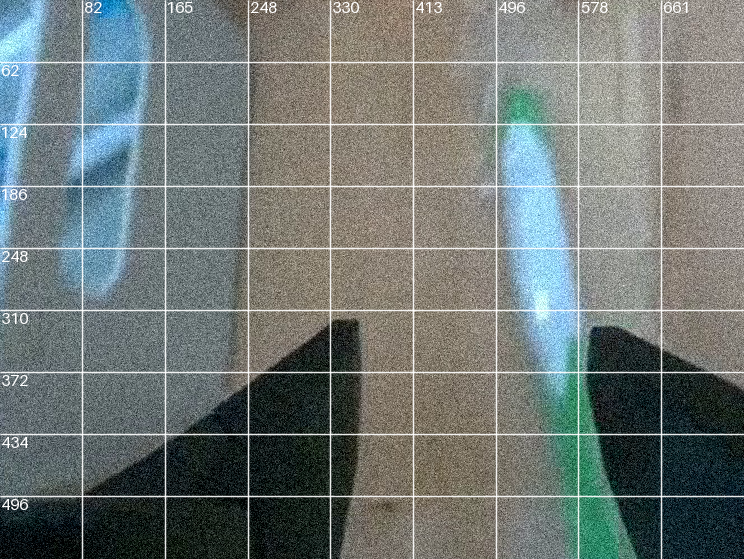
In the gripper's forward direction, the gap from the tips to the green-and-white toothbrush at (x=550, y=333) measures 4.6 centimeters.
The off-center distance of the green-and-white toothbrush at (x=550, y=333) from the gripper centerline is 2.1 centimeters right.
